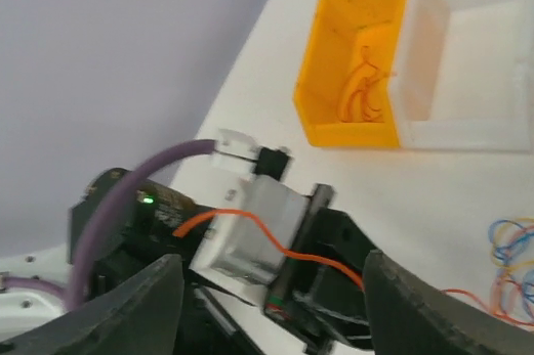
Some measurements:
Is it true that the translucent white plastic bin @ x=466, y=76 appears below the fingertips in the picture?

no

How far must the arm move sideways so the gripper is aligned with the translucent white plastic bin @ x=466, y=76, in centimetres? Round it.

20cm right

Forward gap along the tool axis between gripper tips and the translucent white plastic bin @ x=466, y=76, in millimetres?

319mm

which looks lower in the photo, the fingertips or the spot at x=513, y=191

the fingertips

